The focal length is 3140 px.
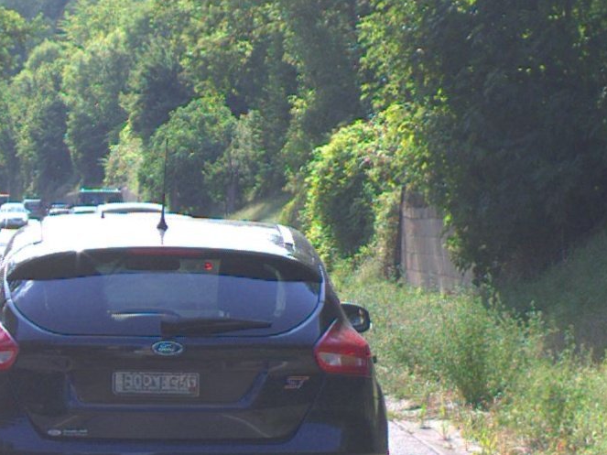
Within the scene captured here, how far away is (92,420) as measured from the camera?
37.9ft

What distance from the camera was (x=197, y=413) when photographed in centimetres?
1158

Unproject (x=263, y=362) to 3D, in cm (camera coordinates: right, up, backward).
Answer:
(-15, -50, -1163)

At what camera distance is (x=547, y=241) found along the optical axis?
113 feet

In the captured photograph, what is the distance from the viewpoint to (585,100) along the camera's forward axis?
3378 centimetres

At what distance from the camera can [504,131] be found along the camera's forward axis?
35.0 metres

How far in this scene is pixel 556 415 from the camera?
742 inches

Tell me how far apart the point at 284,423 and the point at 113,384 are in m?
0.66

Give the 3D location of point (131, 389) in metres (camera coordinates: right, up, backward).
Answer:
(-0.64, -0.60, -11.64)

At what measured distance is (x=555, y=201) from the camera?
34382 mm

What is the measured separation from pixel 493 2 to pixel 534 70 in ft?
8.09

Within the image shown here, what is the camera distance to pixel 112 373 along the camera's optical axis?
455 inches

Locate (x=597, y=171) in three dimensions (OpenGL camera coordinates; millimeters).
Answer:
(3130, 593, -33653)

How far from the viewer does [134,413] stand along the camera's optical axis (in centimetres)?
1156
